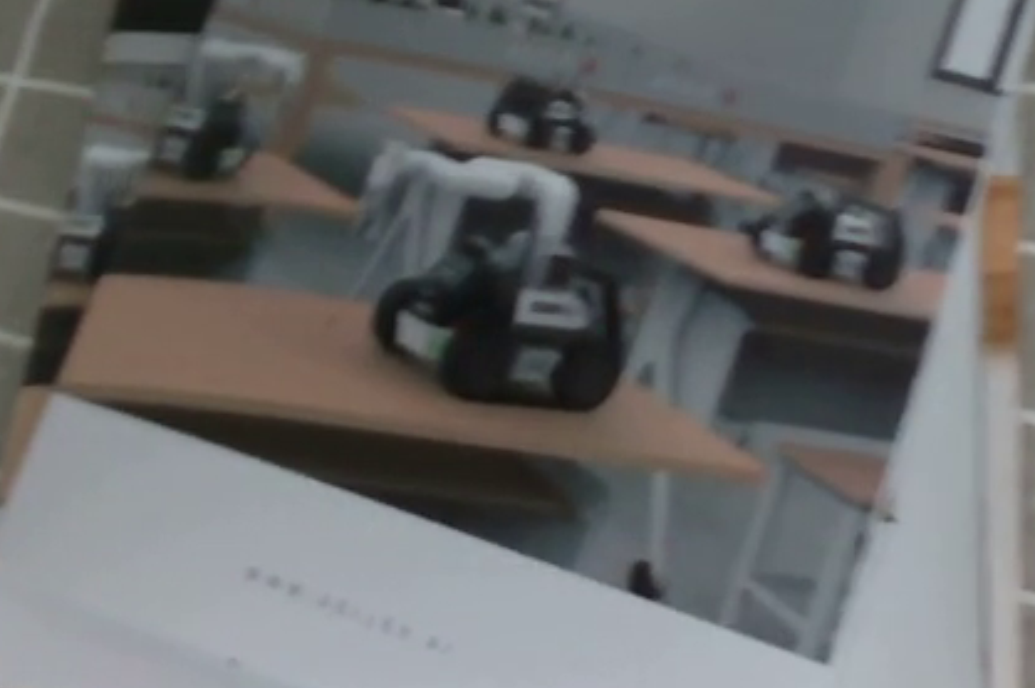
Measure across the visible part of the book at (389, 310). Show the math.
Real size ~ 25.5 cm
Endpoints: (48, 288), (1014, 353)
Apparent size = sqrt((1014 - 48)**2 + (353 - 288)**2) = 968 px
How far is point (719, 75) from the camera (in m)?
0.371
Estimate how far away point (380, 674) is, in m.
0.350
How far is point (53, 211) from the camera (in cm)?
43.7
